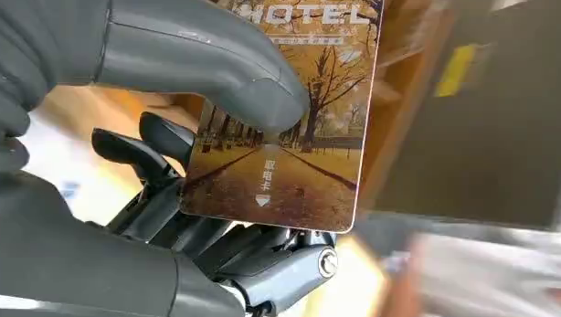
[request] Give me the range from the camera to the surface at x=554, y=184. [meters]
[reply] approx. 0.265 meters
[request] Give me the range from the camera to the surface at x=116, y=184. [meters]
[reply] approx. 0.267 meters
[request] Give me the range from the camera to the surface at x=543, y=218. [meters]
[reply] approx. 0.257 meters
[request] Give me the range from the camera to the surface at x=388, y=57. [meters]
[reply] approx. 0.281 meters
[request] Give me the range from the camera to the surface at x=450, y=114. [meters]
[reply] approx. 0.387 meters
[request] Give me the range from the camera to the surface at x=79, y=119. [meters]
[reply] approx. 0.238 meters
